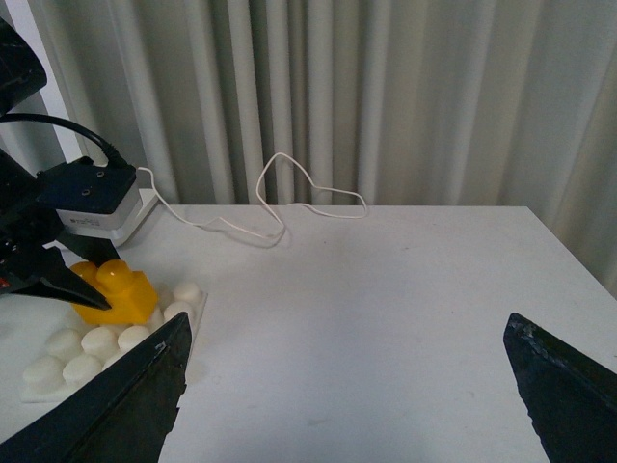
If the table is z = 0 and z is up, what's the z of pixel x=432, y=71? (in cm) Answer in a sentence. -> Its height is 19 cm.
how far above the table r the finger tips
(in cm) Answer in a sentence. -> I'd estimate 20 cm.
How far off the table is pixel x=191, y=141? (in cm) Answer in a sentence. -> It's 9 cm up.
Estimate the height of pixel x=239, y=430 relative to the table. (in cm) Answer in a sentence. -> Its height is 0 cm.
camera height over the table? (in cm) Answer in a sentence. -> The camera is at 28 cm.
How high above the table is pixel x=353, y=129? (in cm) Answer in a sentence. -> Its height is 11 cm.
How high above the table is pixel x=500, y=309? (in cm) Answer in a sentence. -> It's 0 cm up.
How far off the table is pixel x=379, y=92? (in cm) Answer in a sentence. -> It's 17 cm up.
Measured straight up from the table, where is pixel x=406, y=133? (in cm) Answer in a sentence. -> It's 10 cm up.
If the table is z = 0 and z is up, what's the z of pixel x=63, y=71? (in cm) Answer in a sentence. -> Its height is 20 cm.
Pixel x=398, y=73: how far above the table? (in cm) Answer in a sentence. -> It's 19 cm up.
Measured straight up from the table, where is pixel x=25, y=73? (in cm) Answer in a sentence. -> Its height is 24 cm.
